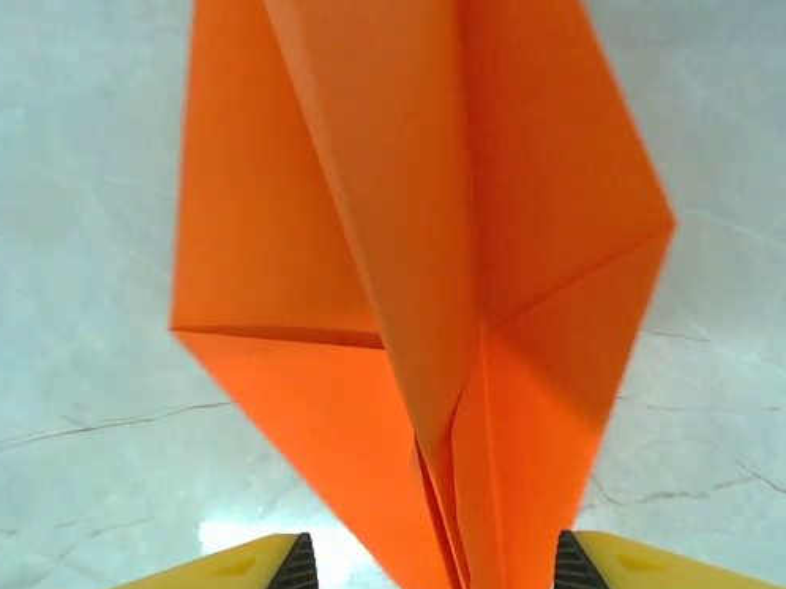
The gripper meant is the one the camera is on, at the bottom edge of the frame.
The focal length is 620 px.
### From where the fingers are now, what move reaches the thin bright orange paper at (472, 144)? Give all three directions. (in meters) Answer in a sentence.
Using the gripper's own axes, the move from the fingertips to the thin bright orange paper is 0.008 metres to the right, 0.051 metres up and 0.058 metres forward.

